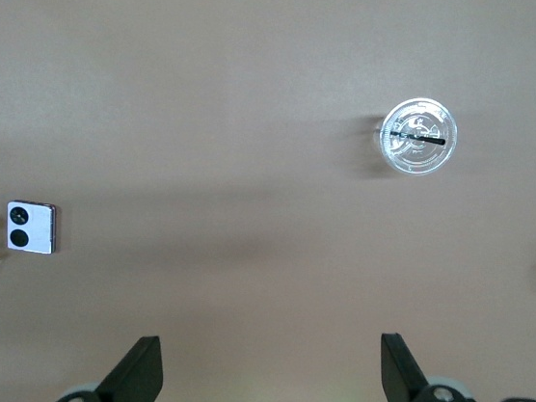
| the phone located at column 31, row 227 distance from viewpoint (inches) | 25.1 |
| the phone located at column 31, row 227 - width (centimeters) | 8.4 |
